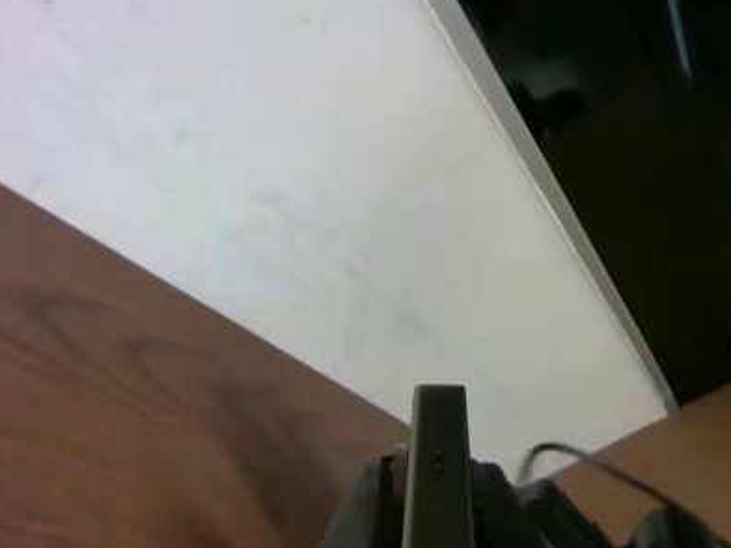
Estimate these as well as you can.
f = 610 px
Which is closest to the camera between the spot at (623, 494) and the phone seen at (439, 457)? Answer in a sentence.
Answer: Of the phone seen at (439, 457) and the spot at (623, 494), the one nearer the lens is the phone seen at (439, 457).
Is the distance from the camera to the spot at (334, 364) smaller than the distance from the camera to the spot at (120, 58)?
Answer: nope
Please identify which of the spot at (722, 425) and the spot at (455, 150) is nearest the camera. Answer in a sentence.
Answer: Of the spot at (722, 425) and the spot at (455, 150), the one in front from the camera's view is the spot at (455, 150).
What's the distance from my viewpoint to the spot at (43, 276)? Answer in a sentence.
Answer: As far as I can tell, the spot at (43, 276) is 51.6 centimeters from the camera.
